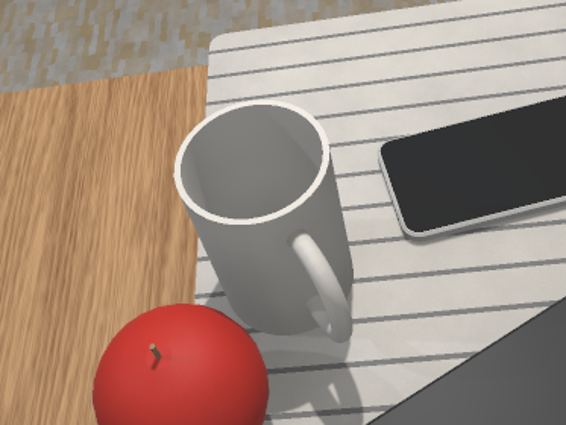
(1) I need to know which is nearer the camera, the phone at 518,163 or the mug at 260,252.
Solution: The mug.
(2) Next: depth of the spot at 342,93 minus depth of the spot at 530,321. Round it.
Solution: 5 inches.
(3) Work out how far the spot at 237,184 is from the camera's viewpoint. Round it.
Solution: 17 inches.
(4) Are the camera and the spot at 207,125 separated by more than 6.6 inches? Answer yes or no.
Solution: Yes.
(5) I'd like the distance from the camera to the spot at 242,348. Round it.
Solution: 15 inches.
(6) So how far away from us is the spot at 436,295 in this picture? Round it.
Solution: 17 inches.
